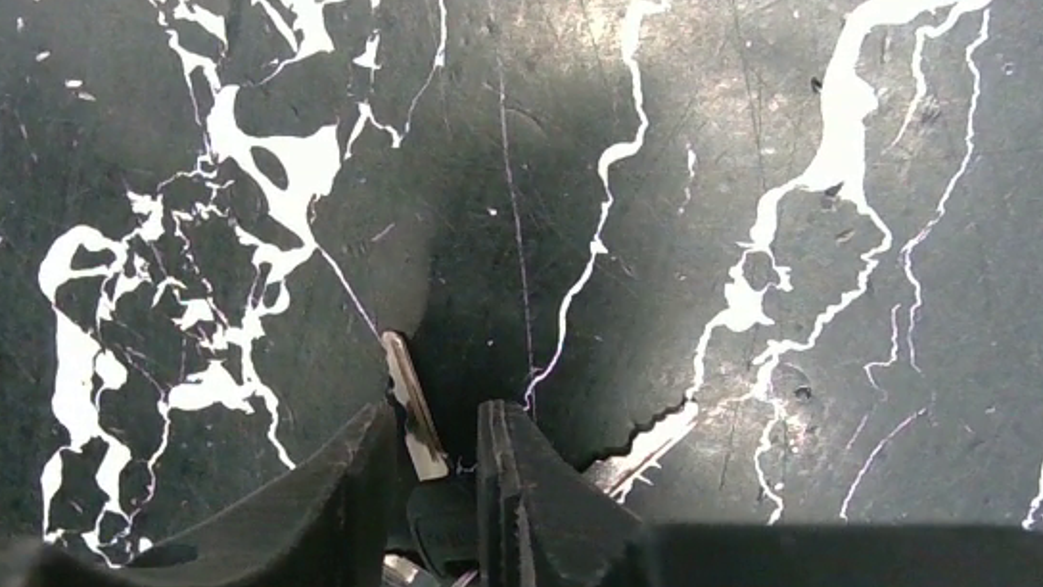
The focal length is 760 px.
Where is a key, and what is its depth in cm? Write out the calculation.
Position in the image: (417, 424)
Opposite edges: (384, 332), (436, 478)
Span in the image = sqrt((436 - 384)^2 + (478 - 332)^2) = 155 px
True span ≈ 3.2 cm
Distance = focal length * true span / span in the image = 760 * 3.2 / 155 = 15.7 cm
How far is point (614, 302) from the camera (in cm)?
14.3
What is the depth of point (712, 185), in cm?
13.5
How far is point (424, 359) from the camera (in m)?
0.15
